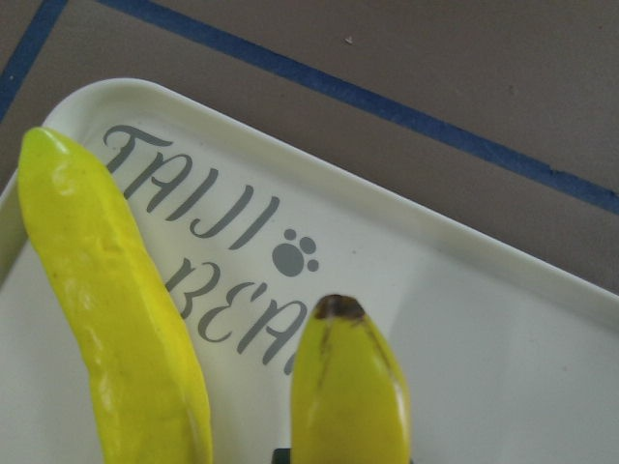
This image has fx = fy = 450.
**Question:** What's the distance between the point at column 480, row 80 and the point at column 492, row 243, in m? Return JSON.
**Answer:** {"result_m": 0.077}

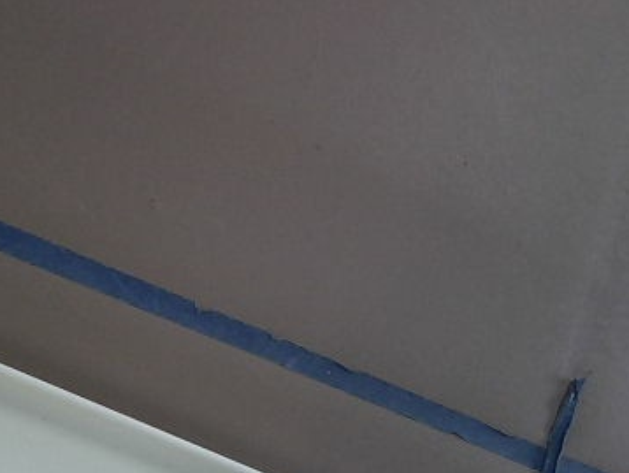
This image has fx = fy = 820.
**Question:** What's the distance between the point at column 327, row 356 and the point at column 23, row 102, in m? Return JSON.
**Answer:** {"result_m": 0.145}

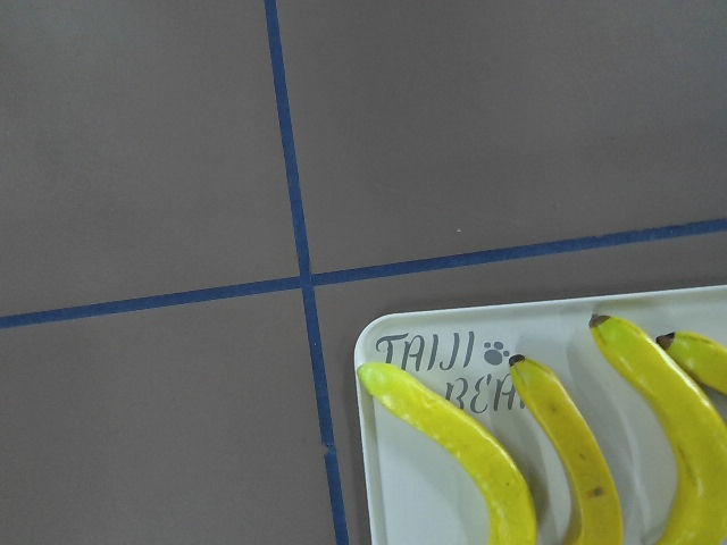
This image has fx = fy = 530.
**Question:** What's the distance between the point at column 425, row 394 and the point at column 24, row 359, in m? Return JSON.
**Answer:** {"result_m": 0.338}

